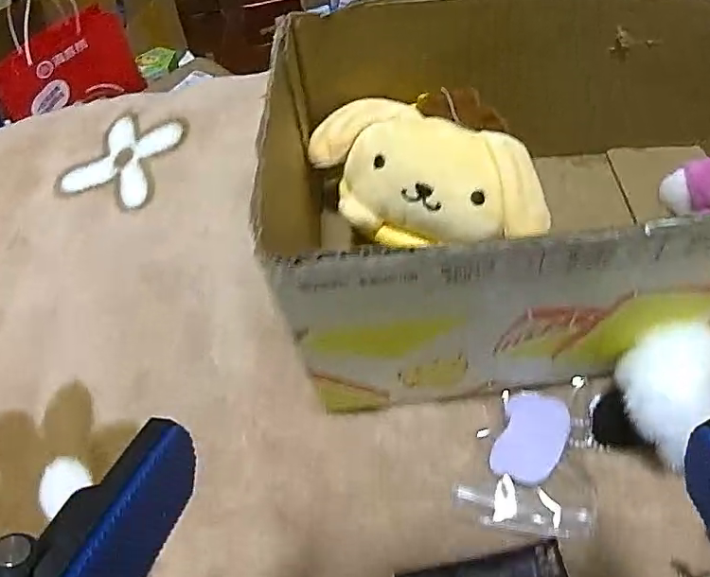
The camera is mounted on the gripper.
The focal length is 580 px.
Report the depth value at point (334, 24). Measure in inches.
=> around 9.7in
From the camera, how far is the lilac card at pixel (523, 469)? Measure in inches.
=> around 8.6in
Do you think the yellow dog plush at pixel (424, 179) or the red paper bag at pixel (64, 62) is closer to the camera?
=> the yellow dog plush
Find the distance between point (638, 215) and the camera. Measure in inches.
=> around 11.4in
What's the depth of point (405, 419) in this frame? Measure in inches.
=> around 9.8in
Please identify which of point (424, 356) and point (92, 44) is nearest the camera.
=> point (424, 356)
What depth does the camera see point (52, 185) at? Measure in inches.
=> around 14.3in
what is distance of point (160, 391) to the camera
Measure in inches.
=> around 10.7in
